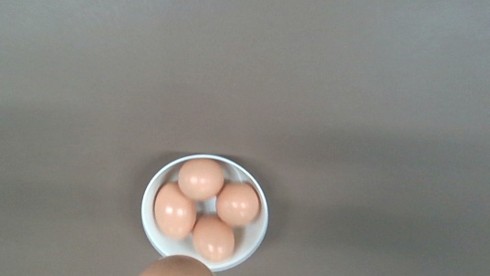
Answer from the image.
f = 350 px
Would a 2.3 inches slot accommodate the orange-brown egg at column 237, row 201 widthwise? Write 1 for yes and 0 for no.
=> 1
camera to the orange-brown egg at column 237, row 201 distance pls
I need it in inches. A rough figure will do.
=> It's 13 inches away.
